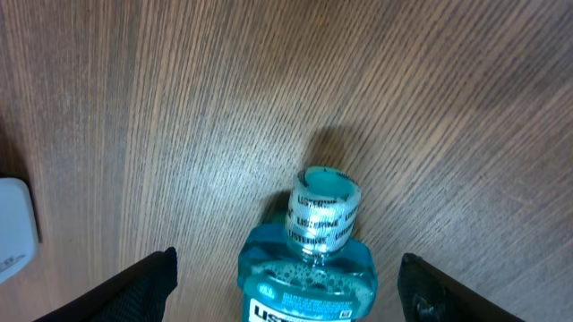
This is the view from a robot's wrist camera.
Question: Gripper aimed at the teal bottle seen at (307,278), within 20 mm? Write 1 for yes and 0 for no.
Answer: 0

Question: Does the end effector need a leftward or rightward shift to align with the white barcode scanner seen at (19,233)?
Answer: left

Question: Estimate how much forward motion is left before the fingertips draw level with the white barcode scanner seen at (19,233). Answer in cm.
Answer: 8.7 cm

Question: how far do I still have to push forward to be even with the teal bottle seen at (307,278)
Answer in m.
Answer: 0.032 m

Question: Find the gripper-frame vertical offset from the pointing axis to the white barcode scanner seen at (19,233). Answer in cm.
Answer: 5.7 cm down

